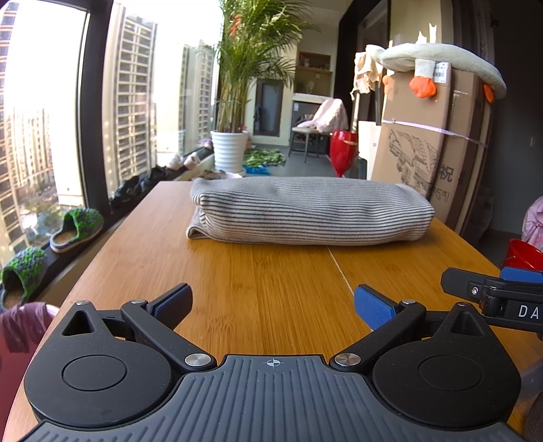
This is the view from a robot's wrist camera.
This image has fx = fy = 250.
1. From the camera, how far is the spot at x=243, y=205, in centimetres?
24.9
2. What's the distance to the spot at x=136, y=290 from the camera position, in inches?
7.8
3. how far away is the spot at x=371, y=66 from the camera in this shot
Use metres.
1.219
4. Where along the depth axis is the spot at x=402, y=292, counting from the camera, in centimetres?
22.4
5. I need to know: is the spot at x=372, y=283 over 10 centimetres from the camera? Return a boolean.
true
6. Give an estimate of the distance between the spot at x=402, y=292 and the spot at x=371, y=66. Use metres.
1.486
